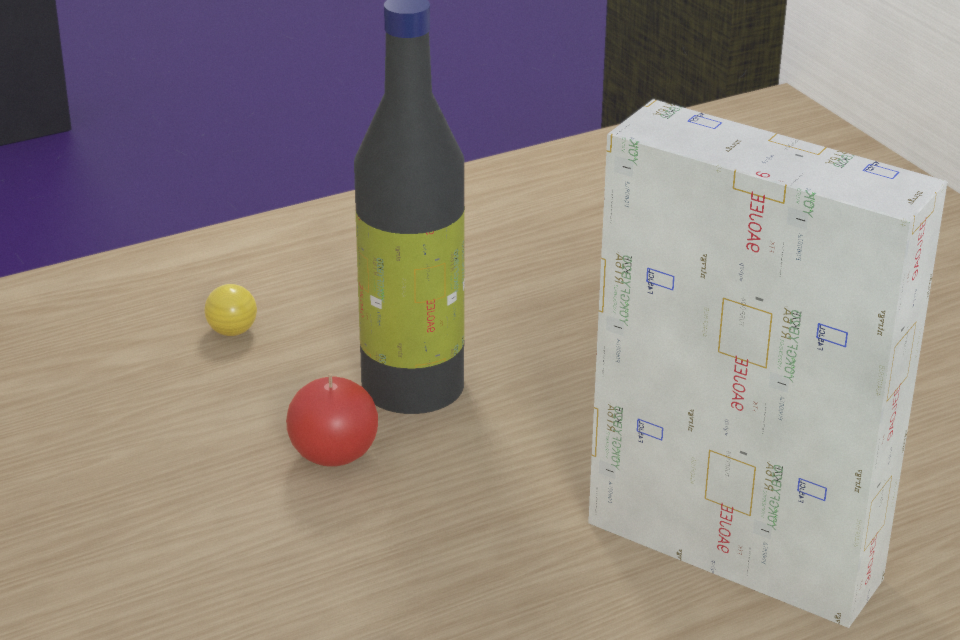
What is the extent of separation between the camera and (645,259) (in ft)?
3.661

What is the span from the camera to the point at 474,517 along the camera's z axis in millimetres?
1251

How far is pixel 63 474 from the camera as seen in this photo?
1287mm

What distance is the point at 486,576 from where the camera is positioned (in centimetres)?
120.0

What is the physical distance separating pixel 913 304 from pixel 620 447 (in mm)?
226

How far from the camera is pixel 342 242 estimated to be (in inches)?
61.28

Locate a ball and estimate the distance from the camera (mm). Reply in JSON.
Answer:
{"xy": [230, 310], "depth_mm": 1410}

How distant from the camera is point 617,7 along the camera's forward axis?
288.2 cm

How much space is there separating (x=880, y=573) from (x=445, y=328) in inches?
13.63

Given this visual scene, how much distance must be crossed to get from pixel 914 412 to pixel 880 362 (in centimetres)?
31.6

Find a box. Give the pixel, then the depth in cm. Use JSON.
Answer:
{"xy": [758, 352], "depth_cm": 110.1}

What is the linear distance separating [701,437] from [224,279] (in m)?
0.501

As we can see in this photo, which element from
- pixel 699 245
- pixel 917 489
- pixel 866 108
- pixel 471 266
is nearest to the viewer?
pixel 699 245

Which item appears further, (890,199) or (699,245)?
(699,245)

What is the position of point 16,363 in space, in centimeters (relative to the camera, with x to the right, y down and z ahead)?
(-34.8, 3.3, 140.2)

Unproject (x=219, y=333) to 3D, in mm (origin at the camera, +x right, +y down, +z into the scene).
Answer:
(-199, 10, 1427)

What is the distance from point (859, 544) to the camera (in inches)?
44.28

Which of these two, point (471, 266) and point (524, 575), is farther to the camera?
point (471, 266)

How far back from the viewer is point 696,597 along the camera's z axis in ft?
3.885
